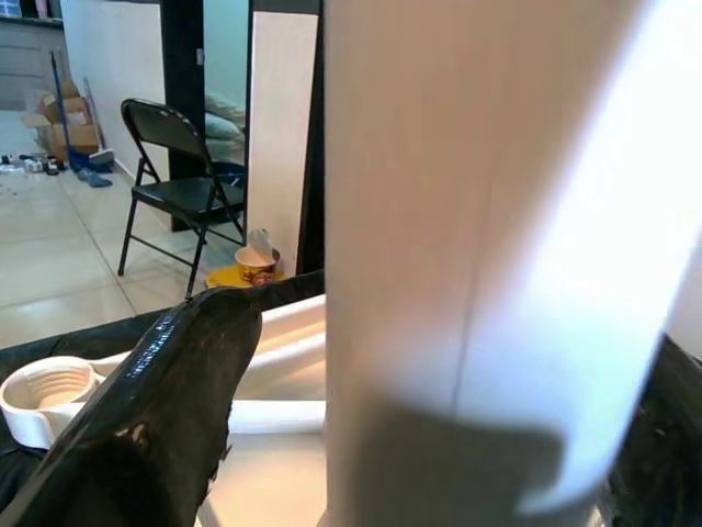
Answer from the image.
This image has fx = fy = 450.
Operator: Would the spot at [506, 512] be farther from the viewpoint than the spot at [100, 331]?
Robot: No
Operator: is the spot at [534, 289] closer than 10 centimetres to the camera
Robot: Yes
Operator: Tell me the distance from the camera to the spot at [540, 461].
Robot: About 6.0 centimetres
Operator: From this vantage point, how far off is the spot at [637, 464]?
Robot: About 6.2 centimetres
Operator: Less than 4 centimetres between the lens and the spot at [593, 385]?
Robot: No
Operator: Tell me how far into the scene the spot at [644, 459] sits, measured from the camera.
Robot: About 6.2 centimetres
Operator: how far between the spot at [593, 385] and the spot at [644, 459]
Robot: About 1.5 centimetres
